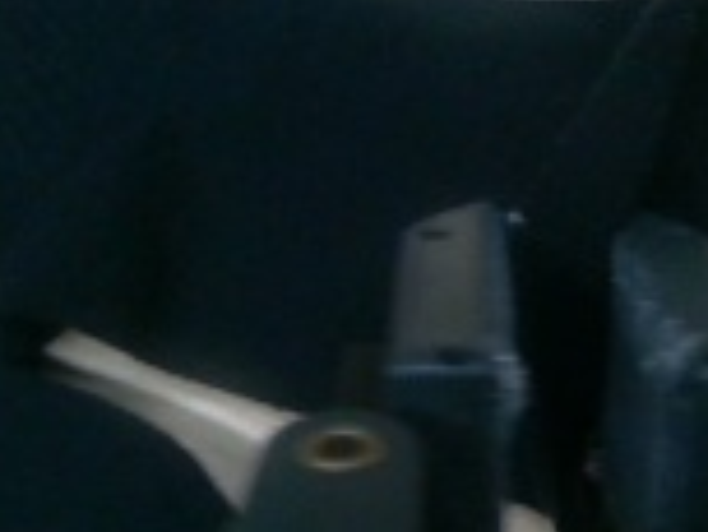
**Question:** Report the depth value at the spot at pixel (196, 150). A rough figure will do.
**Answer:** 168 millimeters

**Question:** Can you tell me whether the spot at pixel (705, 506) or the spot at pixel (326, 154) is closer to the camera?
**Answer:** The spot at pixel (705, 506)

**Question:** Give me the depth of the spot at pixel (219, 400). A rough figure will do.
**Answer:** 167 millimeters

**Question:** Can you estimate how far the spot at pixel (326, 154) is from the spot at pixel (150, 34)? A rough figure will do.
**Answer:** 47 millimeters

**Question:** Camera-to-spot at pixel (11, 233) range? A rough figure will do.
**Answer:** 179 millimeters

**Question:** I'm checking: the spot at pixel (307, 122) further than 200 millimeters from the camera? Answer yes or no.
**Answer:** No

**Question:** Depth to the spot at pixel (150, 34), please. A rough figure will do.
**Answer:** 186 millimeters

